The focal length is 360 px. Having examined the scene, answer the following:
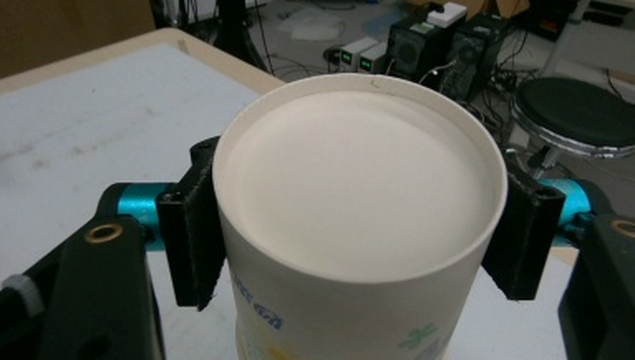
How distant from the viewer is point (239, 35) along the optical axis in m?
1.439

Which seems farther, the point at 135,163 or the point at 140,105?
the point at 140,105

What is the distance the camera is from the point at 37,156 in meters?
0.396

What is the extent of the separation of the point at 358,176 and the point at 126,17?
6.765ft

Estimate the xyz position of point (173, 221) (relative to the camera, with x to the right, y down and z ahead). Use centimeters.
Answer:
(-3.1, 0.9, 7.7)

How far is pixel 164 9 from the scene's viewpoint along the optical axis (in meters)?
1.856

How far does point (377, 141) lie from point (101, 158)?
401 mm

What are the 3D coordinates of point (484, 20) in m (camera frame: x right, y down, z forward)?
(0.743, -0.707, 1.593)

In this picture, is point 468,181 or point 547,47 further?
point 547,47

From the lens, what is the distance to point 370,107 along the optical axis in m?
0.102

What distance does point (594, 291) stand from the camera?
0.066 metres

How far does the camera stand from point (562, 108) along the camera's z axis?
92.1 cm

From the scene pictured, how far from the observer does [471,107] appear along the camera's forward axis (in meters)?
1.687

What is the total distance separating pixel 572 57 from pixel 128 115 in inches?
66.44

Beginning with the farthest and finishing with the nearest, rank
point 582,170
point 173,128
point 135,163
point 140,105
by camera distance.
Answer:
point 582,170 → point 140,105 → point 173,128 → point 135,163

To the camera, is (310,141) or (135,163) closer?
(310,141)

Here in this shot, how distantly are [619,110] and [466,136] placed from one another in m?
1.132

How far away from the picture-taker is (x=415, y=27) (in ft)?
4.844

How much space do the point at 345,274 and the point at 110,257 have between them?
0.134ft

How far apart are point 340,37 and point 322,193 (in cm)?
235.6

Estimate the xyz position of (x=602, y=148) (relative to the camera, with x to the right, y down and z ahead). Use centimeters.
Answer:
(66.7, -7.4, 84.1)

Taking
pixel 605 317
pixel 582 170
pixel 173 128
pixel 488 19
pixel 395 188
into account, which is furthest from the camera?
pixel 488 19

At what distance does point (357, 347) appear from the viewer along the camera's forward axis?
0.247 feet
